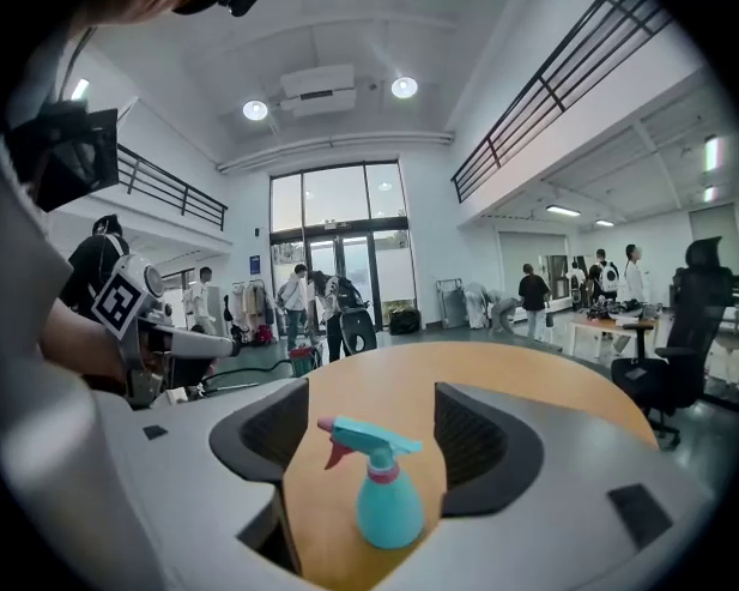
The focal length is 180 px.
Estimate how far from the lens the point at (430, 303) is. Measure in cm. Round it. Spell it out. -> three hundred seventy-seven centimetres
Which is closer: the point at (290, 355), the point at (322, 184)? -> the point at (290, 355)
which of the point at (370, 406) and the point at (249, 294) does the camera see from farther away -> the point at (249, 294)
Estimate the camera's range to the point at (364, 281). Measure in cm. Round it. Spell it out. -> three hundred ninety-four centimetres
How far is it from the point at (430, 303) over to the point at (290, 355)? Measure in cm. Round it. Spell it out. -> two hundred ninety-four centimetres
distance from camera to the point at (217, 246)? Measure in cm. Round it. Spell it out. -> three hundred twenty-eight centimetres
